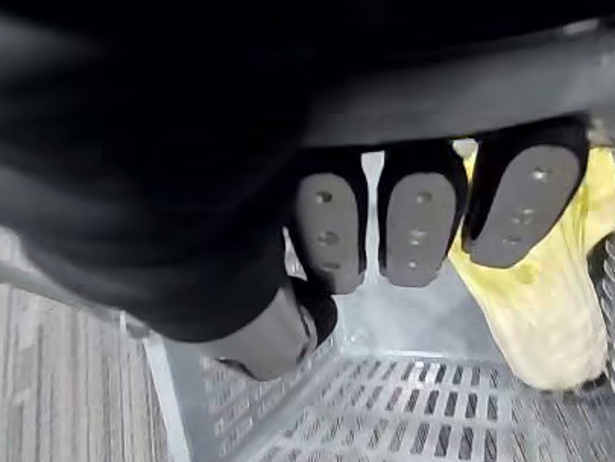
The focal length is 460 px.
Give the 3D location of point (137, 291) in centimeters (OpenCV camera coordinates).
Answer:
(-2.6, 0.9, 7.2)

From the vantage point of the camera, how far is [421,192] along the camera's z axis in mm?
95

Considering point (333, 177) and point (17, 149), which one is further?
point (333, 177)

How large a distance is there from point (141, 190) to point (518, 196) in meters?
0.07

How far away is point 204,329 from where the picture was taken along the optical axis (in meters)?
0.08

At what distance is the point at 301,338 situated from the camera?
109mm

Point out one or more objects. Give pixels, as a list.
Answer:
- yellow vegetable (542, 307)

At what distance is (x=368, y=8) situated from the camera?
0.06m

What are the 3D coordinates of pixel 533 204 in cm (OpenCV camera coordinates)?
(4.8, -0.6, 9.6)

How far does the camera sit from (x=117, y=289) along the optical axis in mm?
73

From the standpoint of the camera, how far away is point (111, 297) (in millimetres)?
77

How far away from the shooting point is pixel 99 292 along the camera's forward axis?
0.08 m

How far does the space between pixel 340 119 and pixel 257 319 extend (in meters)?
0.04

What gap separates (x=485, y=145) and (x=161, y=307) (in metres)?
0.07

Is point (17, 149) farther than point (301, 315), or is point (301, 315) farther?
point (301, 315)

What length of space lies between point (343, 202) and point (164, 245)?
1.48 inches

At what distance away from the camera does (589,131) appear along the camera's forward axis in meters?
0.08

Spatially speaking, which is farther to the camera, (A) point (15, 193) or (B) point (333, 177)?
(B) point (333, 177)
